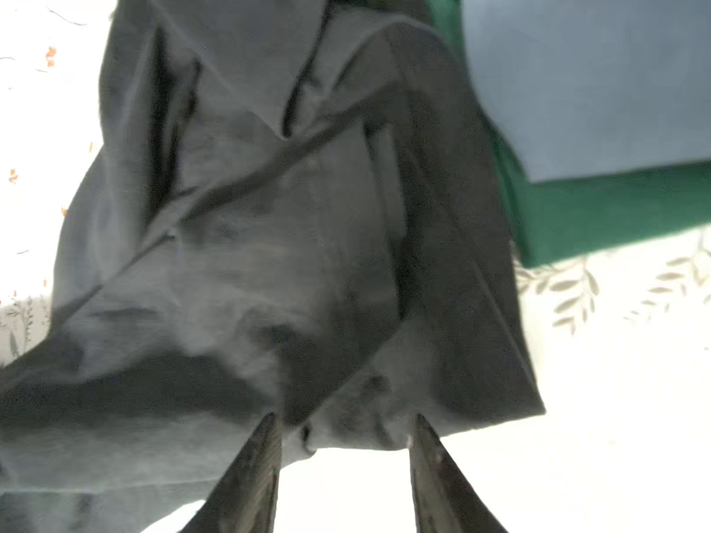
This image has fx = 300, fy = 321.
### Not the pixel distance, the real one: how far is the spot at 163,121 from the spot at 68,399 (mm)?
Approximately 116 mm

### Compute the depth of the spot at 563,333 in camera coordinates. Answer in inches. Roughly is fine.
Approximately 4 in

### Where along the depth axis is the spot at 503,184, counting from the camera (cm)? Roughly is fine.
Approximately 11 cm

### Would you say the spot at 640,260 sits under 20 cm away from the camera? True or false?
True

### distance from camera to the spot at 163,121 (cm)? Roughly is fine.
Approximately 13 cm

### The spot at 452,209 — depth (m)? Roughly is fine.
Approximately 0.11 m

